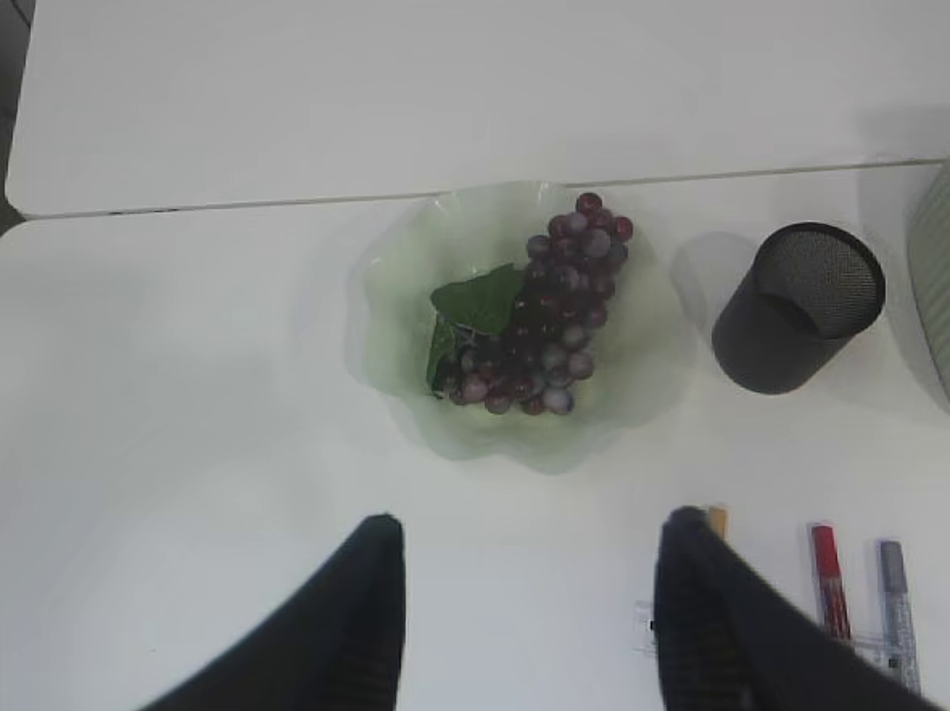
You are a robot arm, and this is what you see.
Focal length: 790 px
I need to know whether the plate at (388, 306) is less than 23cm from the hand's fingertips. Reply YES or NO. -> NO
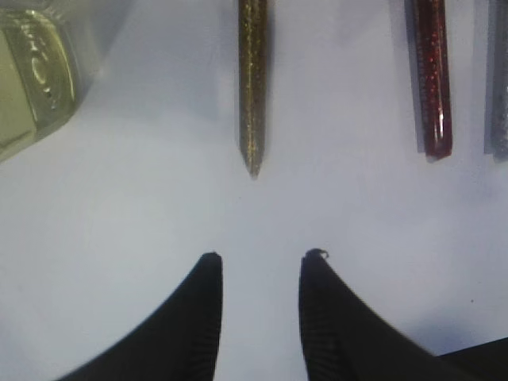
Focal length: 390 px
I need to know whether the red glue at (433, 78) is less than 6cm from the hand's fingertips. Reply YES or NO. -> NO
